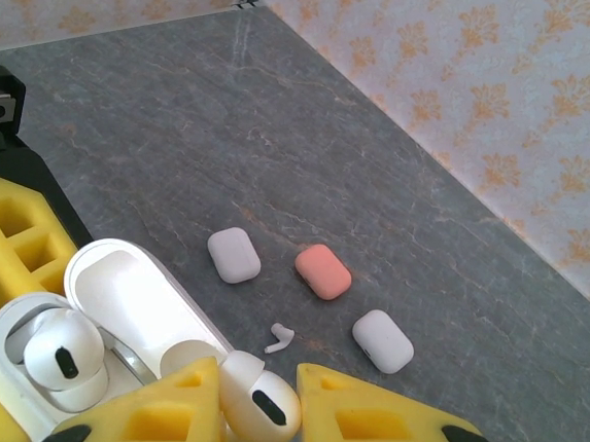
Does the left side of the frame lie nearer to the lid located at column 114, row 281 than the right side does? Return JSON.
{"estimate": "yes"}
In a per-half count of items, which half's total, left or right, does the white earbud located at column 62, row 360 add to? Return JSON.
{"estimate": "left"}
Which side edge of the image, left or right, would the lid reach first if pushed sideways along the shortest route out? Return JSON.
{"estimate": "left"}
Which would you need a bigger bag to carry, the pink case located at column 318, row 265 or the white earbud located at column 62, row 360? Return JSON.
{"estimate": "the pink case"}
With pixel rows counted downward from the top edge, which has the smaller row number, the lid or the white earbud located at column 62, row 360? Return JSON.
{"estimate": "the lid"}
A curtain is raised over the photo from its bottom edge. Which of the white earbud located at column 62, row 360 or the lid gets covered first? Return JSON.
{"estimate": "the white earbud"}
